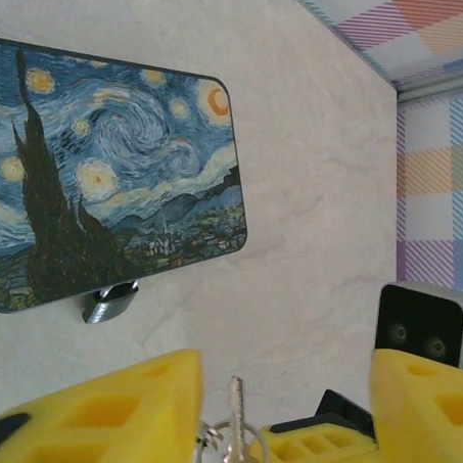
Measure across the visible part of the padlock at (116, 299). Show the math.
Real size ≈ 3.9 cm
Opposite edges: (82, 313), (137, 291)
Size in the image = sqrt((137 - 82)^2 + (313 - 291)^2) = 59 px
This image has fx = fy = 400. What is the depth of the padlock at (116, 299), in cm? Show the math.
Depth = focal length * real size / size in the image = 400 * 3.9 / 59 = 26.4 cm
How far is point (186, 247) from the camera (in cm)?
26.3
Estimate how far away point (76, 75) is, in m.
0.212
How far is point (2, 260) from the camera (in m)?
0.182
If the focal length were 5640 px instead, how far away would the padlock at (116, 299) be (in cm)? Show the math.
Depth = focal length * real size / size in the image = 5640 * 3.9 / 59 = 372.8 cm
